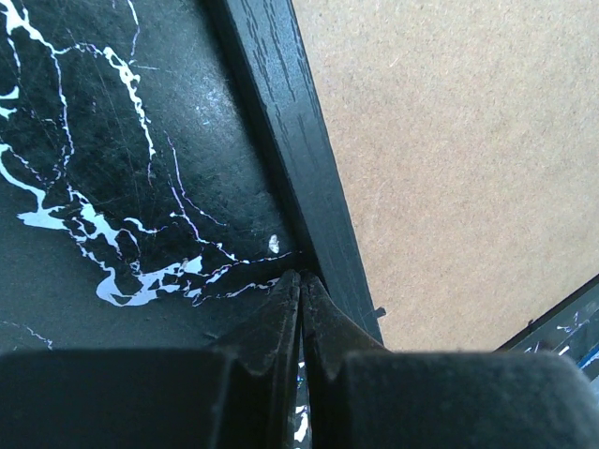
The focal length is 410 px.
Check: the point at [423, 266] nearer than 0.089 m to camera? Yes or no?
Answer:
No.
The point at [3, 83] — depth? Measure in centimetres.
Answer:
Approximately 8.7 cm.
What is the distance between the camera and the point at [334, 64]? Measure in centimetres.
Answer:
Approximately 11.4 cm.
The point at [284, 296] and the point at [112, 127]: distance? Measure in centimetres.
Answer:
Approximately 6.2 cm.
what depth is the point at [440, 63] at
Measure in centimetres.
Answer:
Approximately 12.9 cm.
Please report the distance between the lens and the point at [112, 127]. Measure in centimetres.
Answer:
Approximately 10.0 cm.
